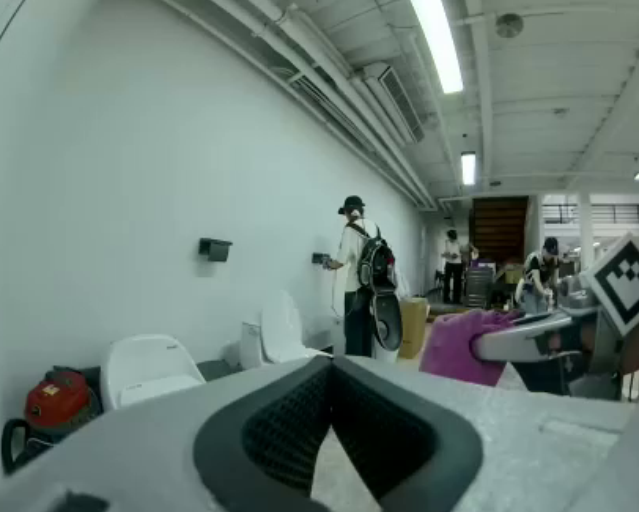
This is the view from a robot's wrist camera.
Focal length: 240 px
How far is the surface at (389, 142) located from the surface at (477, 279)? 11.7 feet
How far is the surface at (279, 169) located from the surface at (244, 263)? 2.8 feet
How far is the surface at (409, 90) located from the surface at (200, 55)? 6.7 feet
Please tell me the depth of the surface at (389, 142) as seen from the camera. 8.6 feet
